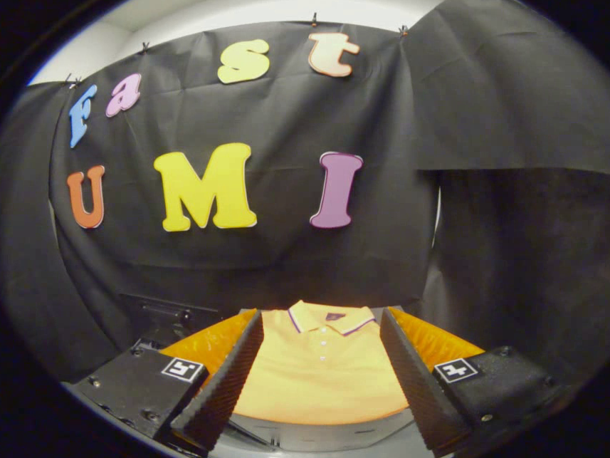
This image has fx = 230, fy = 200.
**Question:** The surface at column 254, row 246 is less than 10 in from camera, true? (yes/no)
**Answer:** No

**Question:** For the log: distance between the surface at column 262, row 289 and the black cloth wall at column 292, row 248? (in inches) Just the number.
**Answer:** 8.9

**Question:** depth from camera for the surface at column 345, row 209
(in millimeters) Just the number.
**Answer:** 774

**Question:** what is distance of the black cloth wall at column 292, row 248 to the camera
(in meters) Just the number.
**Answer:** 0.808

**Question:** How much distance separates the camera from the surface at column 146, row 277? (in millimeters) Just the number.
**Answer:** 805

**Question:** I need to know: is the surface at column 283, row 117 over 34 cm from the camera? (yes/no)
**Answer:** Yes

